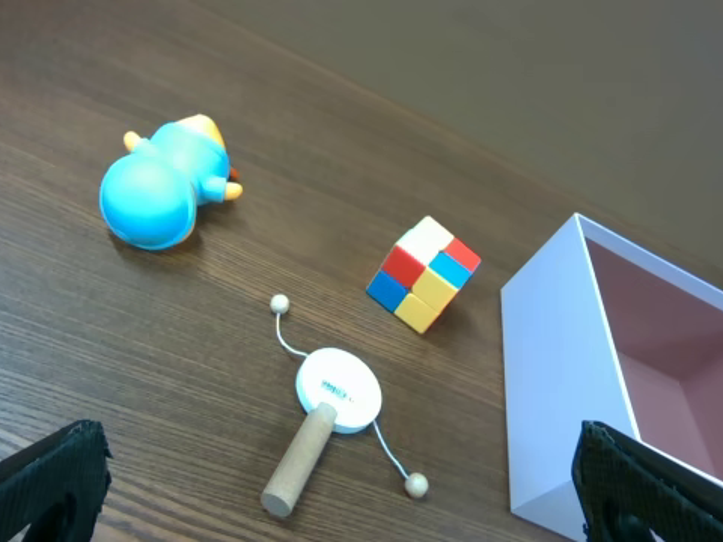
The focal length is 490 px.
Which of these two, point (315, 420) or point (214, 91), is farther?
point (214, 91)

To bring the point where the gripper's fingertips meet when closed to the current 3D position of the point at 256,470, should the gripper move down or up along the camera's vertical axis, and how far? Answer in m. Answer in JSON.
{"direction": "down", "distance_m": 0.061}

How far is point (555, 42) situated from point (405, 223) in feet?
0.954

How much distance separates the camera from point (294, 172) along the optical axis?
40.7 cm

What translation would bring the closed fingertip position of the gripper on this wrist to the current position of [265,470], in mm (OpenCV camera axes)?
(-41, 61, 136)

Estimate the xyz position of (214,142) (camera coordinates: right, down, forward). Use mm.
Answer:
(-95, -83, 311)

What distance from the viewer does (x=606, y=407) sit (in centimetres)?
24.1

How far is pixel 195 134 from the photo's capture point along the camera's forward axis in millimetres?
304

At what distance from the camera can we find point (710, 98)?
1.808ft

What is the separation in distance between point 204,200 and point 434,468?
0.709ft

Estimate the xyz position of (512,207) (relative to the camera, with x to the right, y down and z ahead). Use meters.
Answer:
(0.165, -0.070, 0.543)

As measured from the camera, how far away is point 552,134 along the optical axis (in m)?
0.604

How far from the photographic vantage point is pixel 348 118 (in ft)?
1.693

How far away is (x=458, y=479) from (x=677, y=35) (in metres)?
0.513

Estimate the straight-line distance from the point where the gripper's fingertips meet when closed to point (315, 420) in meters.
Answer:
0.157

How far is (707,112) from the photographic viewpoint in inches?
22.08

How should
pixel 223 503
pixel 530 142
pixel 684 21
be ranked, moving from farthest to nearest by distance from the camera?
pixel 530 142 → pixel 684 21 → pixel 223 503

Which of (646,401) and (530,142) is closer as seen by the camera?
(646,401)

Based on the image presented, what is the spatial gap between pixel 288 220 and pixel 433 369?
149 mm

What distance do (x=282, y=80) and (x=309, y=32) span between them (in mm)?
98

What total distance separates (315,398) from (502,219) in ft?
1.081

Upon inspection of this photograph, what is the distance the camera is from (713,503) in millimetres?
65

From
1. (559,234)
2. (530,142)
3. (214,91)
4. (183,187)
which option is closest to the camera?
(183,187)

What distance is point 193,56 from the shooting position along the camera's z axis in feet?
1.536

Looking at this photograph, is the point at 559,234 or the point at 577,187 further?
the point at 577,187

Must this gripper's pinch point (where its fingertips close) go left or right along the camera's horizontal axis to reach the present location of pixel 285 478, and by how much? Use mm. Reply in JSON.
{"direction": "left", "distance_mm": 29}

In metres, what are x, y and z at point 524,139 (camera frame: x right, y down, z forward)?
(0.201, -0.163, 0.611)
